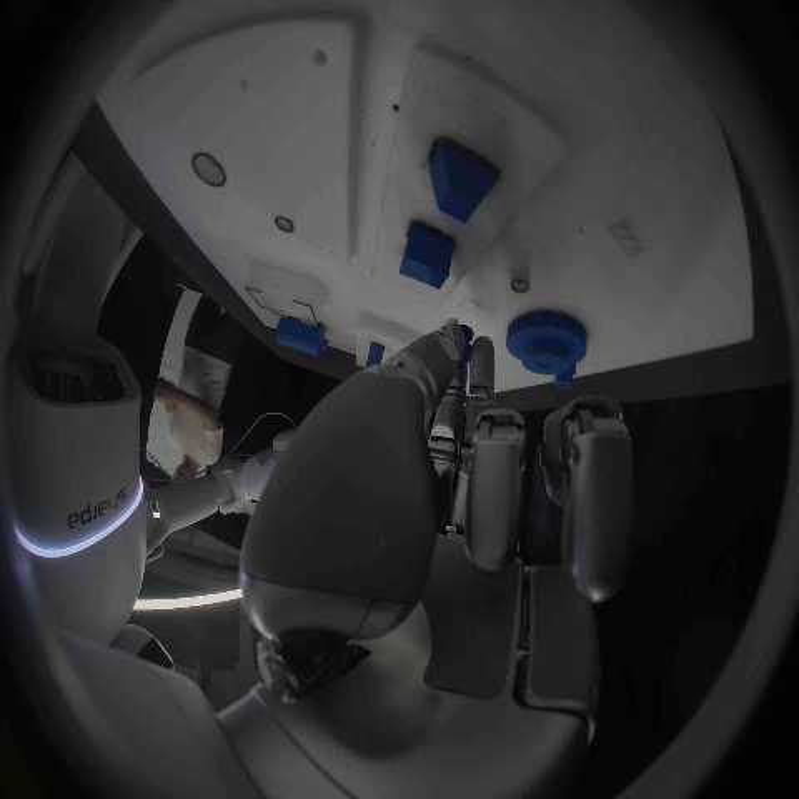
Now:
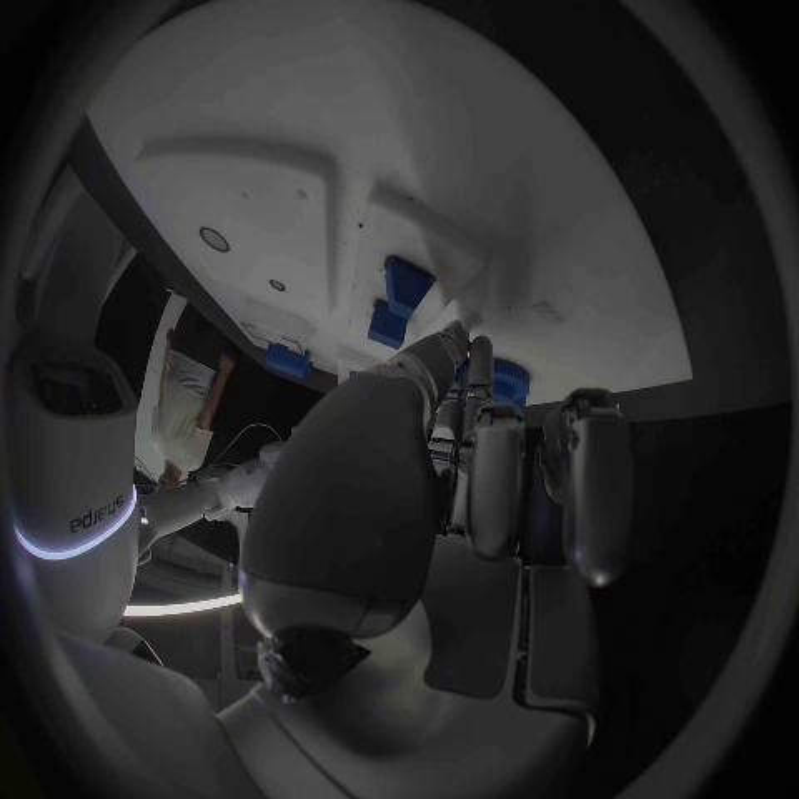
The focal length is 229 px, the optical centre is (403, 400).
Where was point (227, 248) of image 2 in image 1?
[223, 180]
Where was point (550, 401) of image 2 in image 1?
[600, 371]
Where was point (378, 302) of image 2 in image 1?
[414, 225]
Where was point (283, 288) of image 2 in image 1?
[292, 228]
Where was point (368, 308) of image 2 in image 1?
[400, 239]
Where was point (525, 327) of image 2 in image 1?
[595, 261]
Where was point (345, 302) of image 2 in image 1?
[368, 242]
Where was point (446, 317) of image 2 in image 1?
[499, 250]
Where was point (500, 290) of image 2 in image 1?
[573, 203]
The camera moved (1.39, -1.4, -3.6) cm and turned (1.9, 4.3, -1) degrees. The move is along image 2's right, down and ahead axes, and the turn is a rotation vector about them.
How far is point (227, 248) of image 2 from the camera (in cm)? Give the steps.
Same point in image 1: (223, 180)
Lens distortion: too large to triangulate
Estimated depth ≈ 10.7 cm
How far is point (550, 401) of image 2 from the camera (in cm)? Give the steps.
Same point in image 1: (600, 371)
Lens distortion: too large to triangulate
Estimated depth ≈ 21.7 cm
